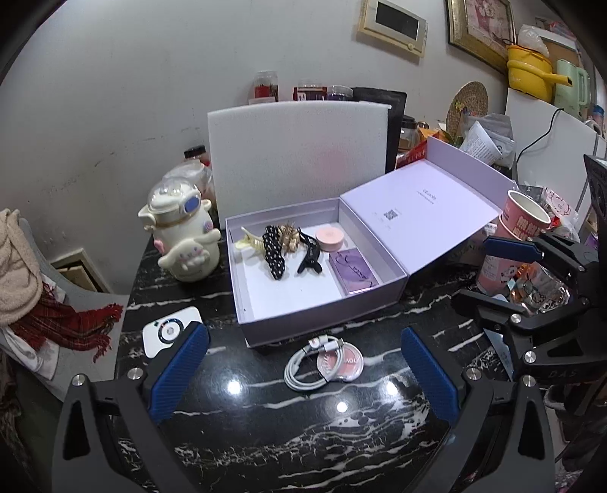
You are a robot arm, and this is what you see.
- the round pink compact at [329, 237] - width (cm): 4.6
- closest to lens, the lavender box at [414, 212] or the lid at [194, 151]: lavender box
